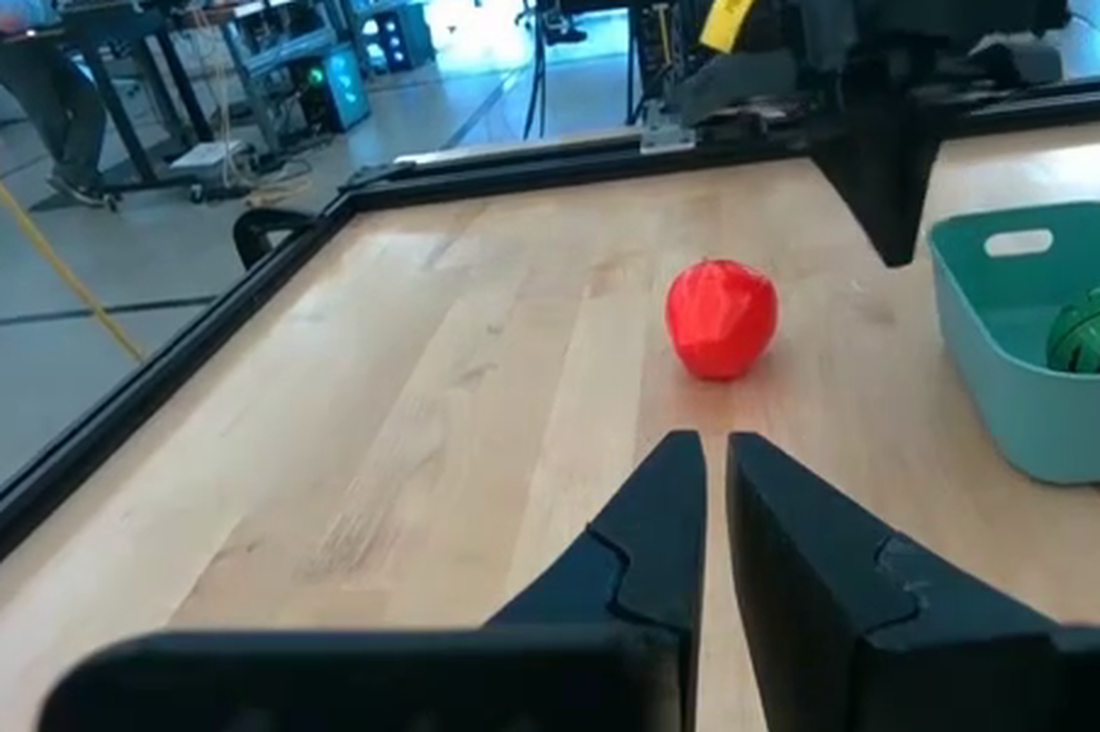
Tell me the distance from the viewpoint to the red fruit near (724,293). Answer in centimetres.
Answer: Maybe 40.7 centimetres.
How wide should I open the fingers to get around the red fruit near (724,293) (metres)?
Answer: Around 0.056 metres across.
